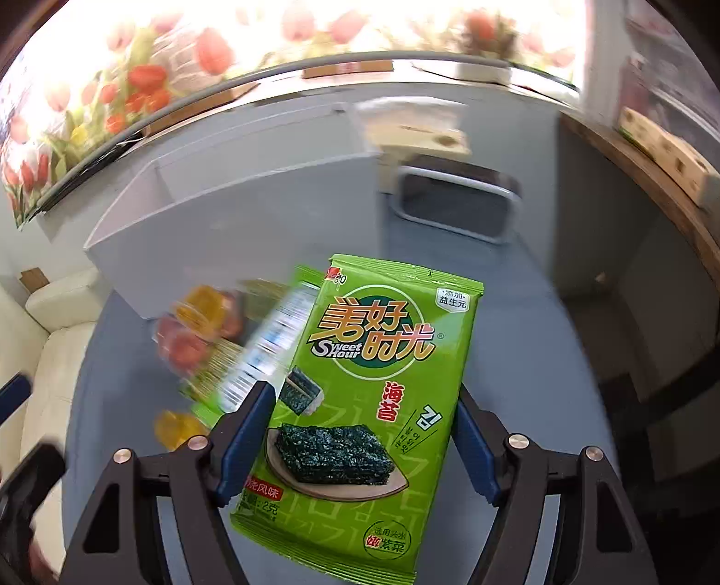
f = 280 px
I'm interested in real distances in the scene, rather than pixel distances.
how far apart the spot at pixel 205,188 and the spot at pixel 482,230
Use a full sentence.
A string stretched from the spot at pixel 205,188 to the spot at pixel 482,230 would measure 38.1 centimetres.
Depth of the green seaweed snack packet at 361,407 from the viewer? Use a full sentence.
The green seaweed snack packet at 361,407 is at a depth of 10.0 centimetres.
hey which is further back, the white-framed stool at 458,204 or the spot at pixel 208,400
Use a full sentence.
From the camera's viewpoint, the farther of the white-framed stool at 458,204 and the spot at pixel 208,400 is the white-framed stool at 458,204.
